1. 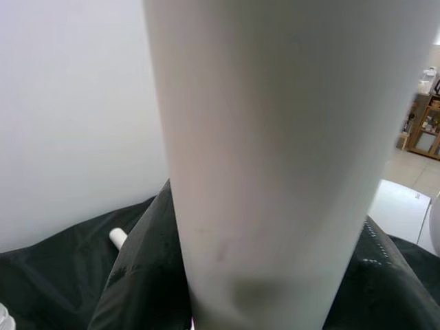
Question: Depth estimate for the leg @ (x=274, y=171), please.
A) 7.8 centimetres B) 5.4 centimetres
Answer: B

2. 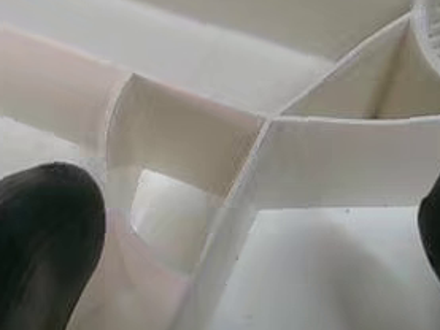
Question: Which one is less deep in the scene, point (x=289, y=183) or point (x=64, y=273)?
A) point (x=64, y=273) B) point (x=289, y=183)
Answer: A

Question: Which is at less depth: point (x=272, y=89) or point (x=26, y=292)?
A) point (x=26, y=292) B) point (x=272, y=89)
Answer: A

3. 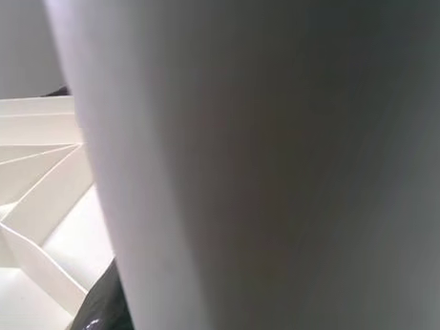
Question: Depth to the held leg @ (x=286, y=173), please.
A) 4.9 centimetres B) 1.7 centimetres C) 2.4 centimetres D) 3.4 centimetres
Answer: A

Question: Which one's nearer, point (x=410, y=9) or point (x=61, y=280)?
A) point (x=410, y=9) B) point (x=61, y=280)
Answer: A

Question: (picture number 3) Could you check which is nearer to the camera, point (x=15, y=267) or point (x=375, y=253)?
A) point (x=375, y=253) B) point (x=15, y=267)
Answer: A

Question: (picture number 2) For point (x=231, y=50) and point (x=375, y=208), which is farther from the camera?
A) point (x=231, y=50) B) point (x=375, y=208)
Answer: A

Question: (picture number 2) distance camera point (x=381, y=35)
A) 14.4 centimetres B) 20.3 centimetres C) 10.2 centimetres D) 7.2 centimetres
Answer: A

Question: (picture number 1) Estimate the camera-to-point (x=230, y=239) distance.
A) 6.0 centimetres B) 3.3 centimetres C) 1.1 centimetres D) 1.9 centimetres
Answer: A

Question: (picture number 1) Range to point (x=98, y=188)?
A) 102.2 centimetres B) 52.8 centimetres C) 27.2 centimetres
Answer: B

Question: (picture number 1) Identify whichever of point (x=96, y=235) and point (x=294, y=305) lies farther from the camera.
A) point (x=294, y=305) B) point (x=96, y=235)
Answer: B

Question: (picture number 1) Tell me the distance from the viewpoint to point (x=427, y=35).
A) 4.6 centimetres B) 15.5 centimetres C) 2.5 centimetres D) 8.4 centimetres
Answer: A

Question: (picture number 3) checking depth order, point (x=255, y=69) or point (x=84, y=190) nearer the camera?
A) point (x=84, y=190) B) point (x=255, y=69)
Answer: B

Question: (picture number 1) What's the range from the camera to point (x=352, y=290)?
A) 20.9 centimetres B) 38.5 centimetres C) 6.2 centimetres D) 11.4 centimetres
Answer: C

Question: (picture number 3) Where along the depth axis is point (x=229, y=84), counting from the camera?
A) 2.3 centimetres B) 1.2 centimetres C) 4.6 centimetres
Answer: C

